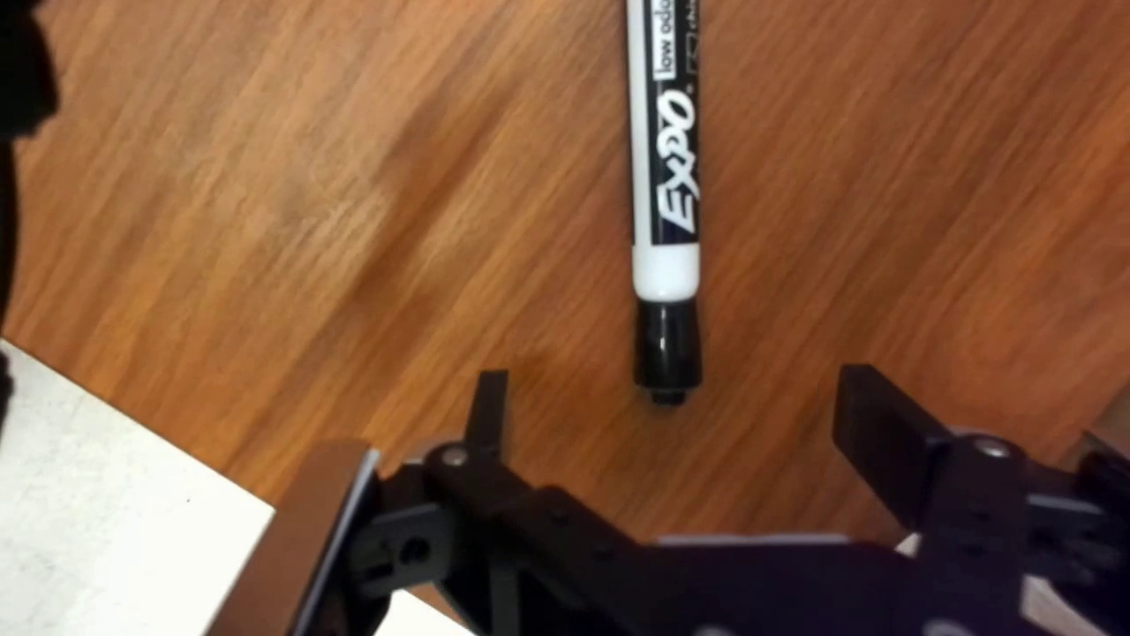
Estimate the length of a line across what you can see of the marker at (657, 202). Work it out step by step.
Actual size ≈ 1.6 cm
Opposite edges: (632, 203), (699, 202)
Size in the image = √((699 - 632)² + (203 - 202)²) = 67 px
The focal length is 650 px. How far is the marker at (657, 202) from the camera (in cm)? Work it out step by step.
Depth = focal length · actual size / size in the image = 650 · 1.6 / 67 = 15.5 cm
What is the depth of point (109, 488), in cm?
99.8
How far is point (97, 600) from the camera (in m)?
1.041
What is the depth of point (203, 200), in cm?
17.4
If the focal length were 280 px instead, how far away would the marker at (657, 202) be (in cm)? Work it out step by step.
Depth = focal length · actual size / size in the image = 280 · 1.6 / 67 = 6.7 cm
